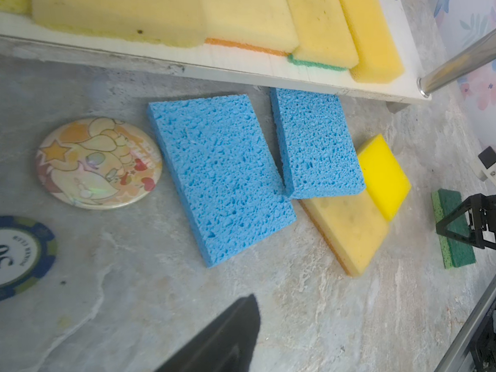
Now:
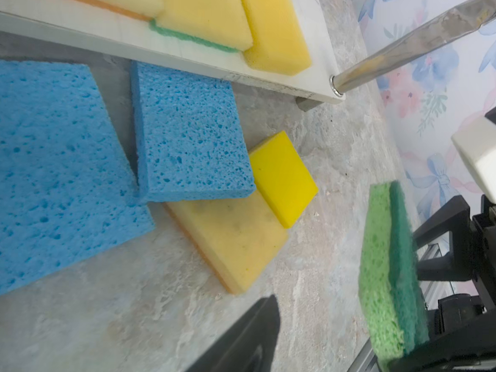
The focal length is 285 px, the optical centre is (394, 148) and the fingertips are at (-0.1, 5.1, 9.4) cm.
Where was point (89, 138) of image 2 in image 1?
[253, 151]
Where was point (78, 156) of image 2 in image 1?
[248, 164]
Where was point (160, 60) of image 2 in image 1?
[294, 85]
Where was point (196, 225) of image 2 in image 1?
[323, 218]
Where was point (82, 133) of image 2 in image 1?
[248, 147]
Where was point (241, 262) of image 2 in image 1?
[357, 249]
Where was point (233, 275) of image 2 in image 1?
[351, 259]
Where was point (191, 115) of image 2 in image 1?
[315, 127]
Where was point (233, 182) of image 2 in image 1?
[349, 182]
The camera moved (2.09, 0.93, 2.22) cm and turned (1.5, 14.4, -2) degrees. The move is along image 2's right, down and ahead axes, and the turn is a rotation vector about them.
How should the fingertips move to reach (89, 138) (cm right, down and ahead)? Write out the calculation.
Same point in image 1: (253, 151)
Lens distortion: small
With the camera's turn undone = (253, 151) rotated by (-1.5, -14.4, 2) degrees = (148, 153)
Disparity in x = 148 − 89 = 59 px
Pixels from centre = 148 − 394 = -246 px
Depth = (focal length × move right − pixels from centre × move ahead) ÷ disparity = (285 × 2.09 − (-246) × 2.22) ÷ 59 = (595.65 − (-546.12)) ÷ 59 = 1141.77 ÷ 59 = 19.4 cm
Right of the camera = (x − centre x) × depth ÷ focal length = (89 − 394) × 19.4 ÷ 285 = -20.8 cm
Down from the camera = (y − centre y) × depth ÷ focal length = (138 − 148) × 19.4 ÷ 285 = -0.7 cm
Offset = (right, down, depth) − fingertips = (-20.8, -0.7, 19.4) − (-0.1, 5.1, 9.4) = (-20.7, -5.8, 10.0) cm
Between the fingers? no
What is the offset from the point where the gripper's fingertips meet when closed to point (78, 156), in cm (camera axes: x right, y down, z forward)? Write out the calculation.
Same point in image 1: (248, 164)
Lens distortion: small
With the camera's turn undone = (248, 164) rotated by (-1.5, -14.4, 2) degrees = (140, 168)
Disparity in x = 140 − 78 = 62 px
Pixels from centre = 140 − 394 = -254 px
Depth = (focal length × move right − pixels from centre × move ahead) ÷ disparity = (285 × 2.09 − (-254) × 2.22) ÷ 62 = (595.65 − (-563.88)) ÷ 62 = 1159.53 ÷ 62 = 18.7 cm
Right of the camera = (x − centre x) × depth ÷ focal length = (78 − 394) × 18.7 ÷ 285 = -20.7 cm
Down from the camera = (y − centre y) × depth ÷ focal length = (156 − 148) × 18.7 ÷ 285 = 0.5 cm
Offset = (right, down, depth) − fingertips = (-20.7, 0.5, 18.7) − (-0.1, 5.1, 9.4) = (-20.6, -4.6, 9.3) cm
Between the fingers? no
